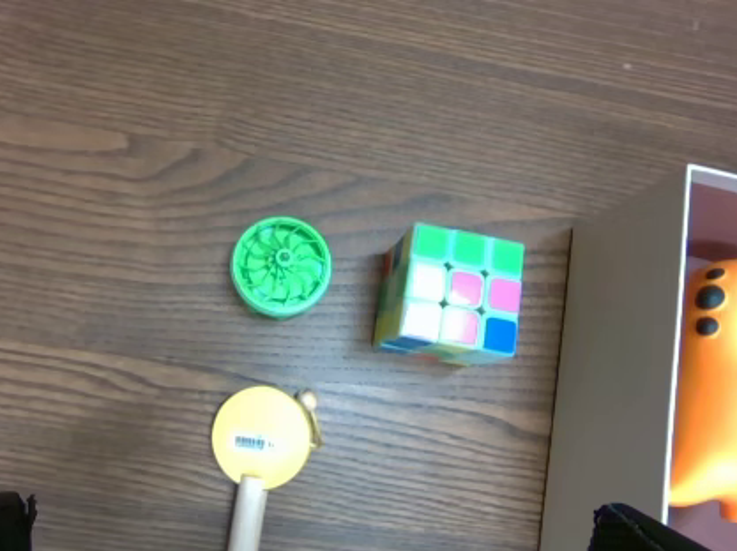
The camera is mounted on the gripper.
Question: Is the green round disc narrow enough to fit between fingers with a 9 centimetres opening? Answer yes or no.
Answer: Yes.

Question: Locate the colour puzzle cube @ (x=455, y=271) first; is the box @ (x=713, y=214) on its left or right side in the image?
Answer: Right.

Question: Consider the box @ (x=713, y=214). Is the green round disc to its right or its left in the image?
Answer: Left.

